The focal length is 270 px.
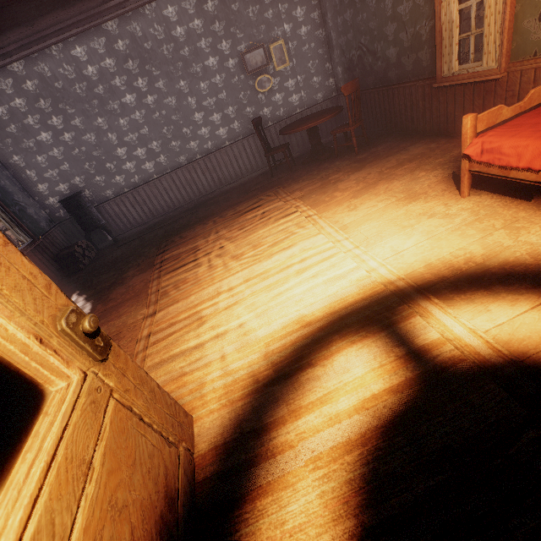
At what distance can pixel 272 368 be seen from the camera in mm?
2000

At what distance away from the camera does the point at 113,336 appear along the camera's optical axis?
3.24 metres

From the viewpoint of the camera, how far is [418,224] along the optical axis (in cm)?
283

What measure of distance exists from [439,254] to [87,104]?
287 inches

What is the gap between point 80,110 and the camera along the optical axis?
5.84m

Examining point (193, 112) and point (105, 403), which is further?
point (193, 112)

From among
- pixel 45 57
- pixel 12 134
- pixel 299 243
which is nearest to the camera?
pixel 299 243

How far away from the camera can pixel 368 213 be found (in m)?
3.37

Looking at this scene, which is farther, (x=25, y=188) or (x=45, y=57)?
(x=25, y=188)

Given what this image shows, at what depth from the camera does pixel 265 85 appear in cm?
647

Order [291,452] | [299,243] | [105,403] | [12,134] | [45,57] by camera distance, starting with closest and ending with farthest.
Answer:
[105,403] → [291,452] → [299,243] → [45,57] → [12,134]

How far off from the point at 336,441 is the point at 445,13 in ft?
17.2

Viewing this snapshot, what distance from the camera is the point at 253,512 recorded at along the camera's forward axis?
137 cm

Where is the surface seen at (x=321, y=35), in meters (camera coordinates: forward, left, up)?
(6.31, -1.19, 5.49)

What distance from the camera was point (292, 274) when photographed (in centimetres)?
284

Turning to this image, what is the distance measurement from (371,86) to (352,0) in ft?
4.82

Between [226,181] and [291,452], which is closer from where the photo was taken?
[291,452]

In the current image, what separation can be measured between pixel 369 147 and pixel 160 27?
4947 millimetres

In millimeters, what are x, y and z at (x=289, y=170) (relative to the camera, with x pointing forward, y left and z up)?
(6156, -433, 2280)

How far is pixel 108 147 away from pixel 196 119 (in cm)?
213

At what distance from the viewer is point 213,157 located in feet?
22.7

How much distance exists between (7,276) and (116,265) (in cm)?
469

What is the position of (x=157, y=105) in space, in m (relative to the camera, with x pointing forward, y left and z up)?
(6.14, 2.56, 3.75)
